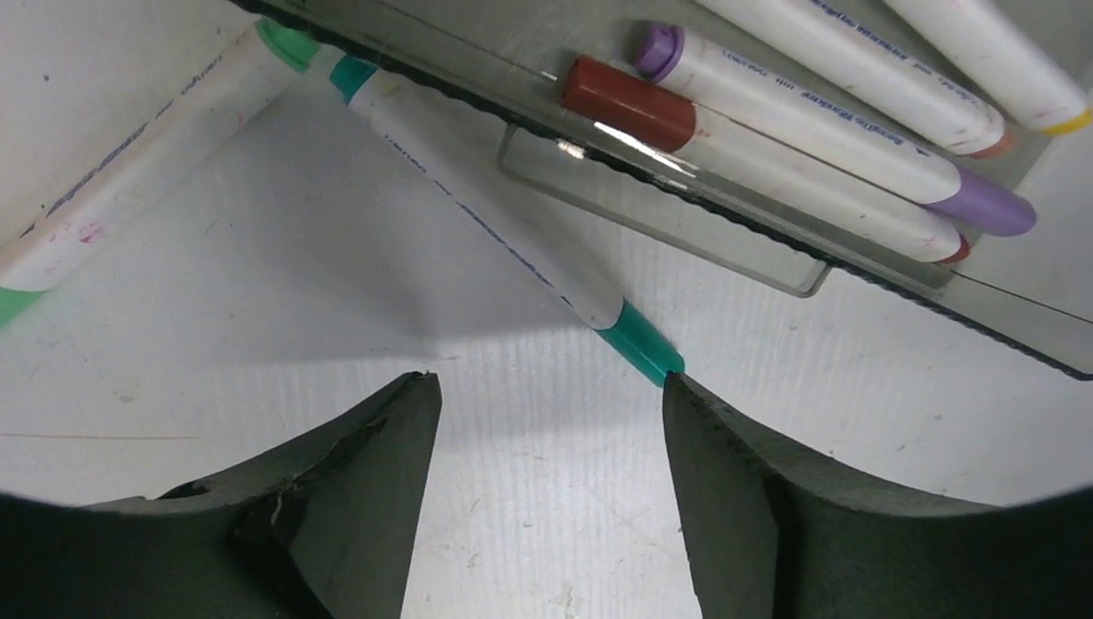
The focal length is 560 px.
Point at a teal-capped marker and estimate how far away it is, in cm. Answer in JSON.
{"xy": [491, 200], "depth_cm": 14.5}
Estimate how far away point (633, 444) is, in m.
0.188
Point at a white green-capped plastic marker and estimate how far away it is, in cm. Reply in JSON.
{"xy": [244, 78], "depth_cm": 12.5}
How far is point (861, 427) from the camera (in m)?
0.199
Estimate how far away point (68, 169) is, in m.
0.130
